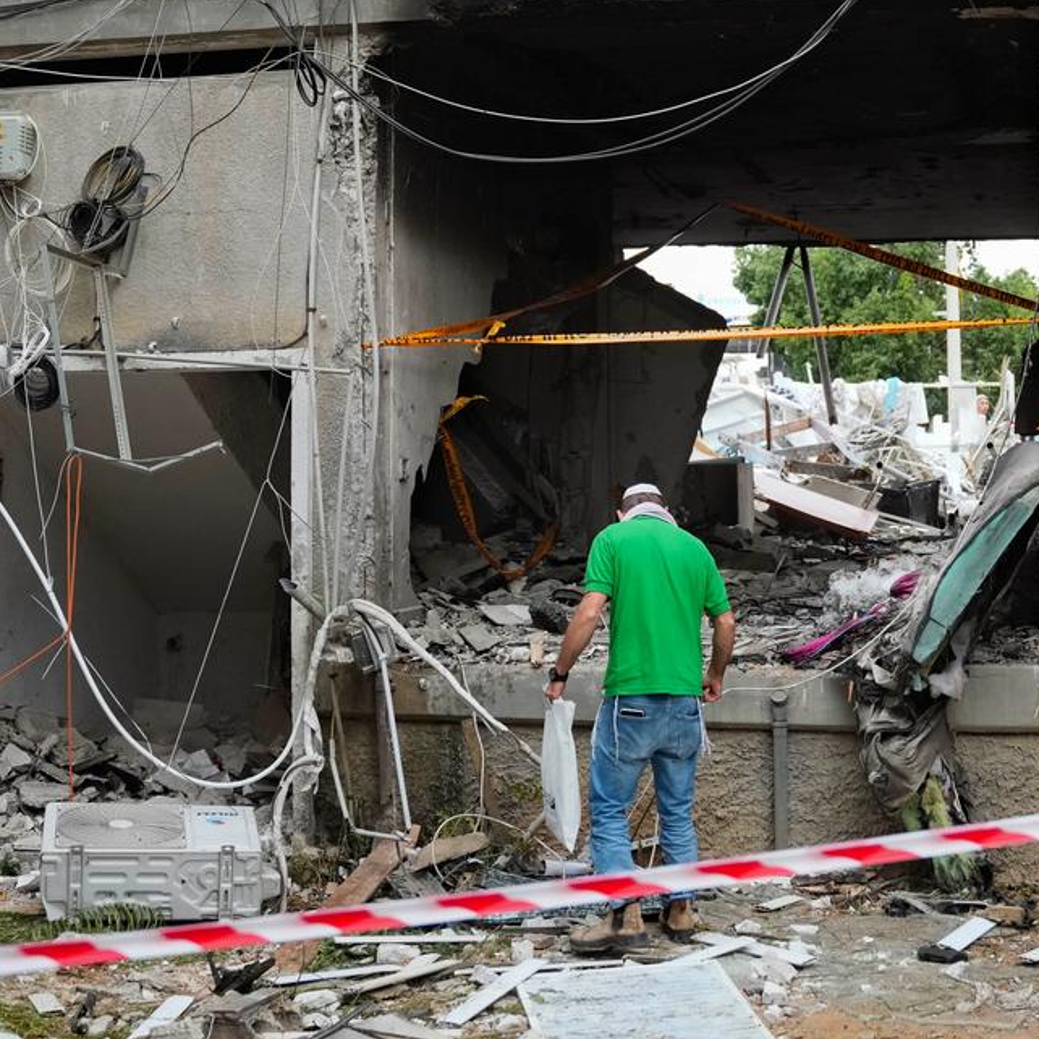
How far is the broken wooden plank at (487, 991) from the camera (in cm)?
694.9
